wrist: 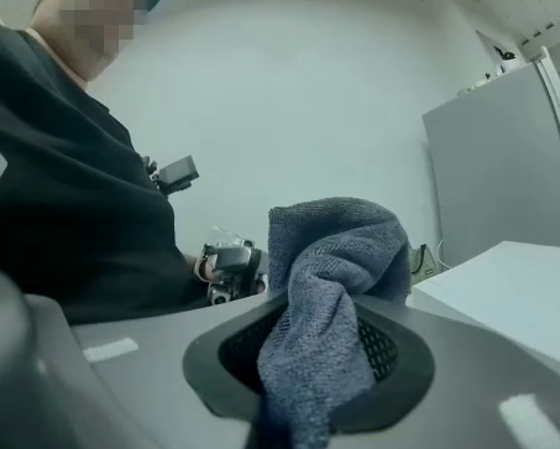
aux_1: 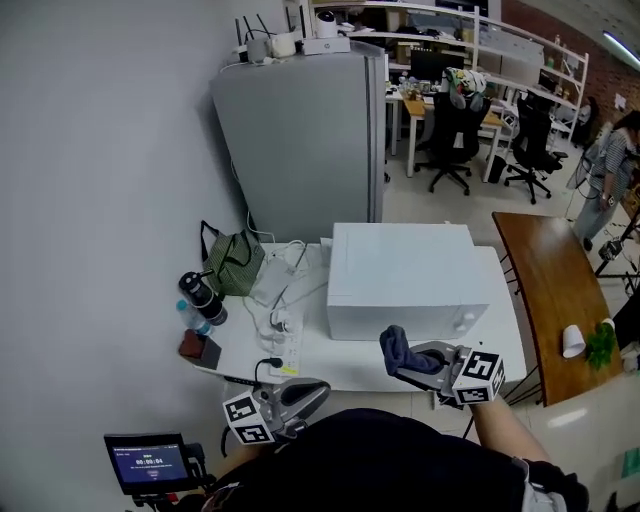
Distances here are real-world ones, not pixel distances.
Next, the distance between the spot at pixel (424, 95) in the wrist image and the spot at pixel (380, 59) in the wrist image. 31.7 centimetres.
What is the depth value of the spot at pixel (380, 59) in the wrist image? 65.9 centimetres.
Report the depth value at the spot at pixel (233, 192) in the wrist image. 75.0 centimetres.
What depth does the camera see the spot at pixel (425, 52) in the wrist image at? 63.0 centimetres.
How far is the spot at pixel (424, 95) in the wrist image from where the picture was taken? 66.2 centimetres.
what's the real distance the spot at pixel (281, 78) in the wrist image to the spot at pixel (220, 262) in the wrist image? 83.1 centimetres.
